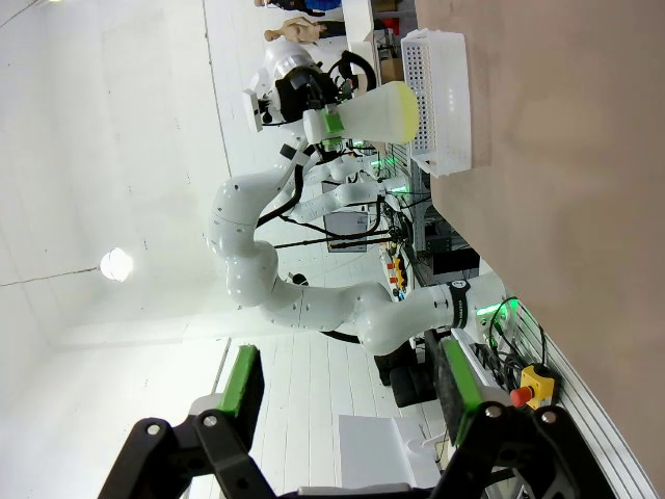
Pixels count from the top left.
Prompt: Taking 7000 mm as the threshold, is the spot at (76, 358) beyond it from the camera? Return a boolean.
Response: False

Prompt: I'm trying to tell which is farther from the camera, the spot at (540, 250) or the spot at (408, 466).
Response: The spot at (408, 466).

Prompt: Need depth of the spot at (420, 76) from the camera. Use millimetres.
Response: 784 mm.

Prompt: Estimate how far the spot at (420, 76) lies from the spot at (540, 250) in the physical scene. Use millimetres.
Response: 515 mm.

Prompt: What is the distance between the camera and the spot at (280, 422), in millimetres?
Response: 2485 mm.

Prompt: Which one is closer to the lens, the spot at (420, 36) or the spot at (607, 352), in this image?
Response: The spot at (607, 352).

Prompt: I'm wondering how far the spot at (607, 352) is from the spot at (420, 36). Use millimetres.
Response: 639 mm.

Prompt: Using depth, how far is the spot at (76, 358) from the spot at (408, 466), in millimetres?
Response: 3478 mm.

